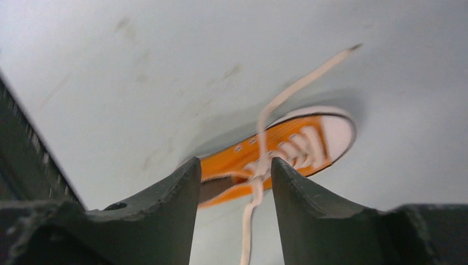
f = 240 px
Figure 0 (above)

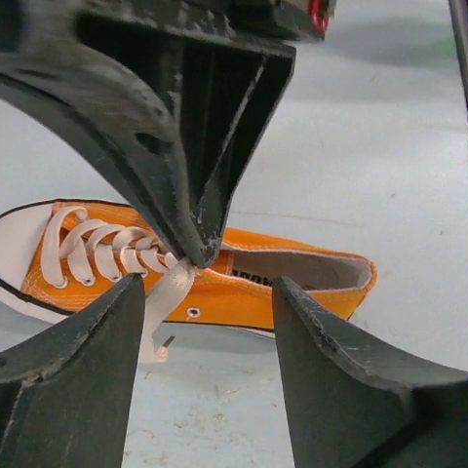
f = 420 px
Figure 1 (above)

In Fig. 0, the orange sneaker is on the right.
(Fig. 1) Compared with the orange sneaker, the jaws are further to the right in the image.
